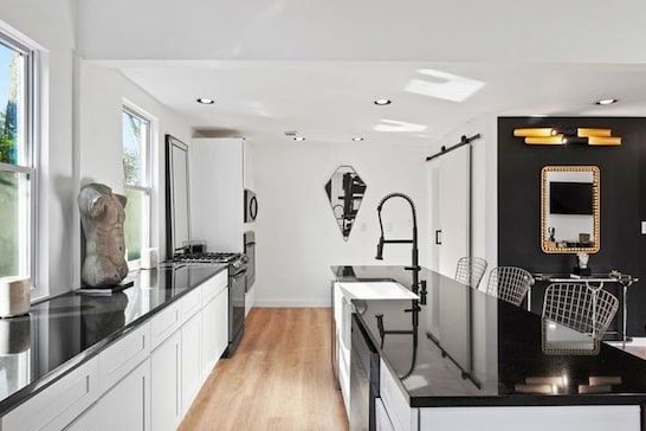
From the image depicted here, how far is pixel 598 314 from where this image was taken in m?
2.68

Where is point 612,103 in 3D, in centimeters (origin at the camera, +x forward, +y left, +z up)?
(469, -273, 105)

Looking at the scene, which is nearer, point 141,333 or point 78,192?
point 141,333

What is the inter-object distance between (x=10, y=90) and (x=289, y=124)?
3490mm

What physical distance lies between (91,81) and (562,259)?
4.78 m

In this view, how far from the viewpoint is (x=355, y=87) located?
396 cm

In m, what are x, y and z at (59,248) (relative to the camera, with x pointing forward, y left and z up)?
(2.57, 1.43, -0.18)

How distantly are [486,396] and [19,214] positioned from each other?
228 centimetres

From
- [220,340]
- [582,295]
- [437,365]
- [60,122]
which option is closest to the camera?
[437,365]

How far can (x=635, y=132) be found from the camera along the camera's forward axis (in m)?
5.31

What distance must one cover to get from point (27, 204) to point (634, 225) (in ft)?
18.5

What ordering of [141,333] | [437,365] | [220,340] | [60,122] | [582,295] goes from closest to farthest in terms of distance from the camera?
[437,365] < [141,333] < [60,122] < [220,340] < [582,295]

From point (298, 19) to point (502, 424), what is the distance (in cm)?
235

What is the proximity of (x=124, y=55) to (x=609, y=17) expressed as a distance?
2767 mm

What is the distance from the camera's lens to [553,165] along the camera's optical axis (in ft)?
17.2

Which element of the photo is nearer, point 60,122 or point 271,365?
point 60,122

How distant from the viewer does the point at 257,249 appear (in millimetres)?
7082

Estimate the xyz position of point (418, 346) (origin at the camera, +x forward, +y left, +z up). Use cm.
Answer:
(156, -31, -42)

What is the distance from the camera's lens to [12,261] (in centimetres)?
228

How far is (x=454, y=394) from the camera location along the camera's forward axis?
44.8 inches

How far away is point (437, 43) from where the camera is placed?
2.79m

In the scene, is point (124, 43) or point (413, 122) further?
point (413, 122)

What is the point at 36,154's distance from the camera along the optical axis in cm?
243
